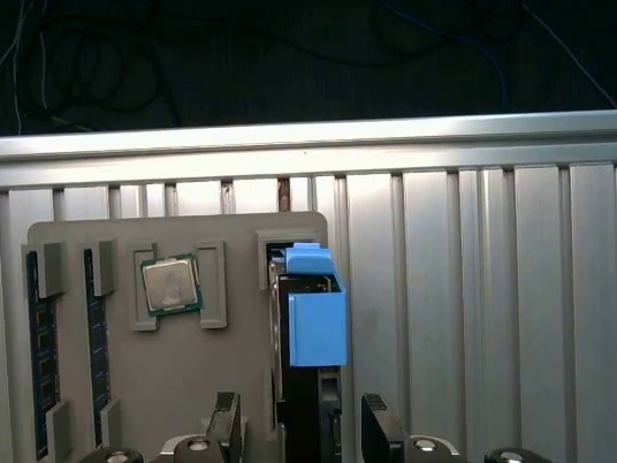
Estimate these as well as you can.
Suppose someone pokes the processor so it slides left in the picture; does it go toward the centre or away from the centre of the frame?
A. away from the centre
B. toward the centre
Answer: A
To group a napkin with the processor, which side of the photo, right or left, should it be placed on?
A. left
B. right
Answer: A
